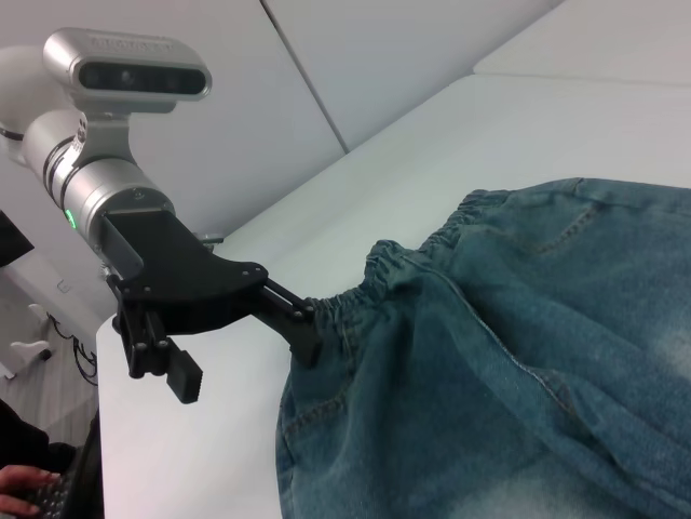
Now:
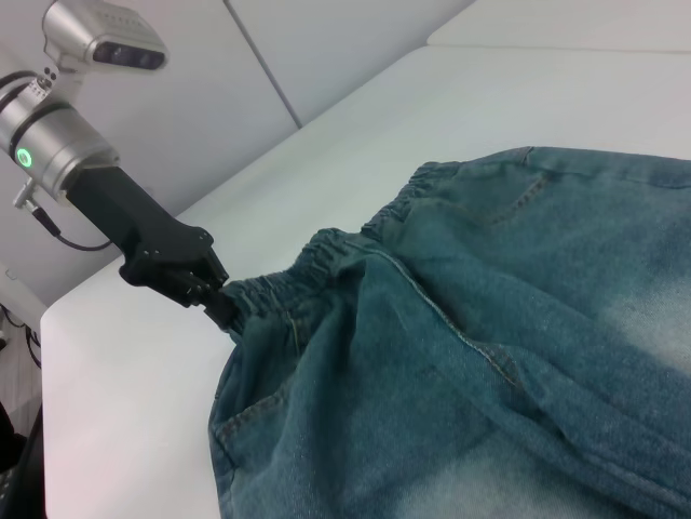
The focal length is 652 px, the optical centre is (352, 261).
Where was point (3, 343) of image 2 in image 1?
[48, 353]
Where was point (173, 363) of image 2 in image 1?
[228, 377]
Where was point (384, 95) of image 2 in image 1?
[431, 122]
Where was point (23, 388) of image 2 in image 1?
[66, 399]
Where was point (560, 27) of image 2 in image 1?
[607, 59]
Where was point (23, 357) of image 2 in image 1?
[68, 367]
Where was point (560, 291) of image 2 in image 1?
[611, 321]
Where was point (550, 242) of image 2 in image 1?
[600, 273]
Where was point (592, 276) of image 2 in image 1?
[642, 307]
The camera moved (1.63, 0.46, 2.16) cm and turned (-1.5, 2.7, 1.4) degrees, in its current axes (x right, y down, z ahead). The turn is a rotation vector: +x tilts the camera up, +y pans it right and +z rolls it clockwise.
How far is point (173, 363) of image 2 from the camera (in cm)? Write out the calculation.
In image 1: (228, 377)
Lens distortion: small
Without the rotation = (228, 377) rotated by (1.5, -2.7, -1.4) degrees = (199, 364)
Disparity in x = 199 - 173 = 26 px
Pixels from centre = 199 - 352 = -153 px
Depth = (focal length · move right - pixels from centre · move ahead) / disparity = (652 · 1.63 - (-153) · 2.16) / 26 = (1062.76 - (-330.48)) / 26 = 1393.24 / 26 = 53.6 cm
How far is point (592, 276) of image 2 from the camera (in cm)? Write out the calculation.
In image 1: (642, 307)
Lens distortion: small
Without the rotation = (642, 307) rotated by (1.5, -2.7, -1.4) degrees = (606, 283)
Disparity in x = 606 - 592 = 14 px
Pixels from centre = 606 - 352 = 254 px
Depth = (focal length · move right - pixels from centre · move ahead) / disparity = (652 · 1.63 - 254 · 2.16) / 14 = (1062.76 - 548.64) / 14 = 514.12 / 14 = 36.7 cm
